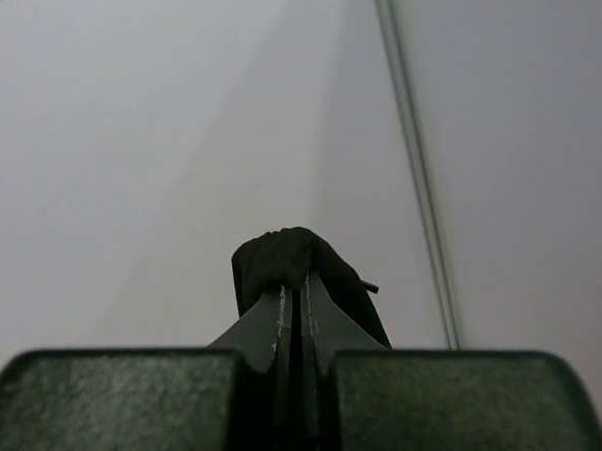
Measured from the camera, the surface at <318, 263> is 14 centimetres away.
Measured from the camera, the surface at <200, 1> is 60 centimetres away.
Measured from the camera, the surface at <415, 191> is 81 centimetres away.
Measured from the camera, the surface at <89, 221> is 65 centimetres away.
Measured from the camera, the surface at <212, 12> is 61 centimetres away.
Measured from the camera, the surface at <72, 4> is 57 centimetres away.
